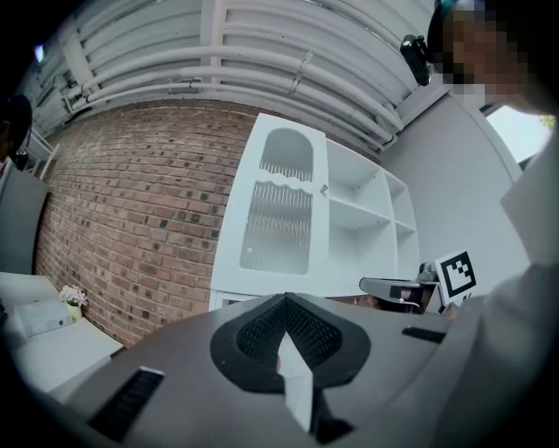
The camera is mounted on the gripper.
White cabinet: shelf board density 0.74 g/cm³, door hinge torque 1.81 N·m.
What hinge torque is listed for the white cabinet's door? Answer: The listed door hinge torque is 1.81 N·m.
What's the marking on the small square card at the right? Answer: It has a black-and-white blocky fiducial marker pattern.
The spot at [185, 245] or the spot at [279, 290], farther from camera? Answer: spot at [185, 245]
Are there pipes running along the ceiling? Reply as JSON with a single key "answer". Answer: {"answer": "yes"}
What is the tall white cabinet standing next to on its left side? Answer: A brick wall
